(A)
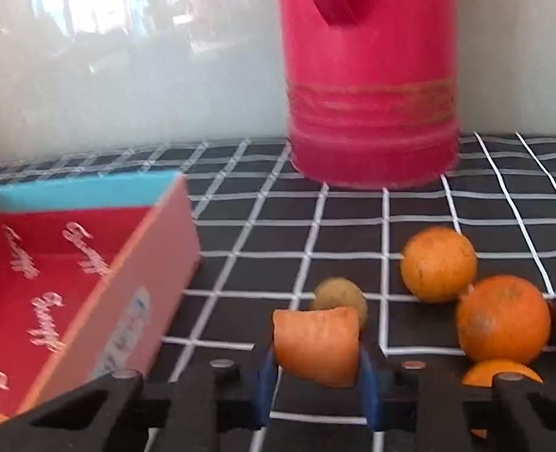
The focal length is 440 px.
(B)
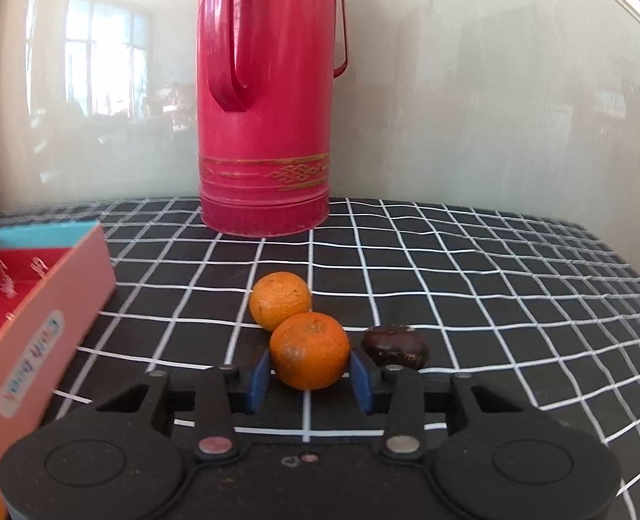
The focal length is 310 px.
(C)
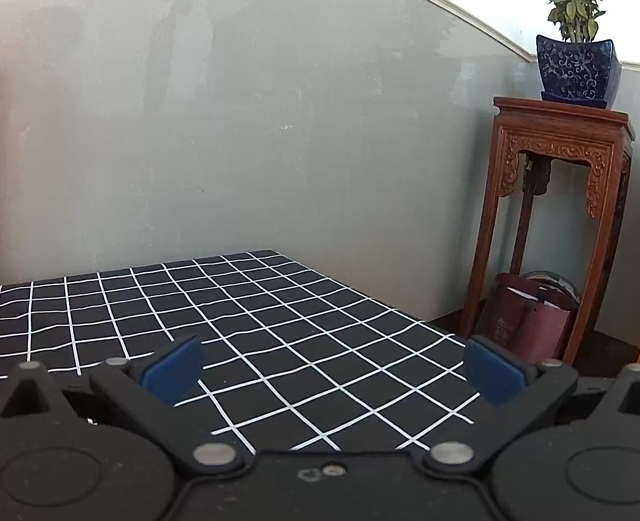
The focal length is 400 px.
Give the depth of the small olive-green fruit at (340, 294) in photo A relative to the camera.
I'd say 19.3 centimeters.
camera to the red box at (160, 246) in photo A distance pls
Its depth is about 21.2 centimeters.
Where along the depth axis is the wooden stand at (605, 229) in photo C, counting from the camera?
Looks like 64.1 centimeters.
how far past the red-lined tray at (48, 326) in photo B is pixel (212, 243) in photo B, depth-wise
Pixel (212, 243) in photo B is farther by 15.8 centimeters.
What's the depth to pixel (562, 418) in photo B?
13.0 centimeters, roughly.
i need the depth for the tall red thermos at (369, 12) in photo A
It's roughly 26.5 centimeters from the lens.
